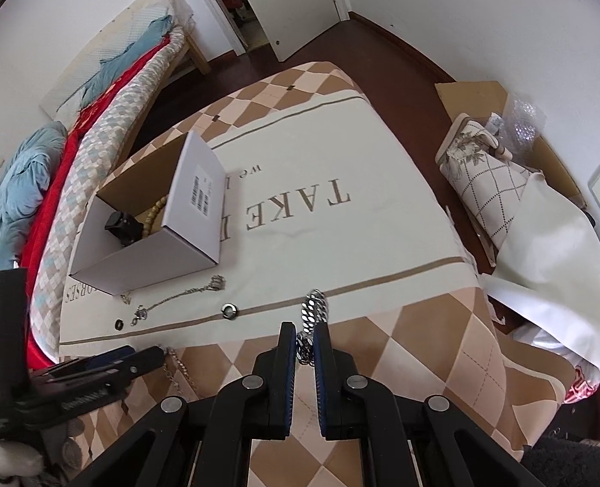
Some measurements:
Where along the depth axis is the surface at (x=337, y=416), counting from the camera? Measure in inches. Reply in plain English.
The distance between the lens and the surface at (x=337, y=416) is 2.4 inches.
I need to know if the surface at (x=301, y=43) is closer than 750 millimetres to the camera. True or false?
False
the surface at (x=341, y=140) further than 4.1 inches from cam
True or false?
True
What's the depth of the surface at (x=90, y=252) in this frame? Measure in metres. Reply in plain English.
The distance from the camera to the surface at (x=90, y=252) is 0.249 metres.
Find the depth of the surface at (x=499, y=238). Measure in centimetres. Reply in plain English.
From the lens, the surface at (x=499, y=238) is about 41.1 centimetres away.
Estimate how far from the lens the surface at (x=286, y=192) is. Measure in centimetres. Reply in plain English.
The camera is separated from the surface at (x=286, y=192) by 24.7 centimetres.
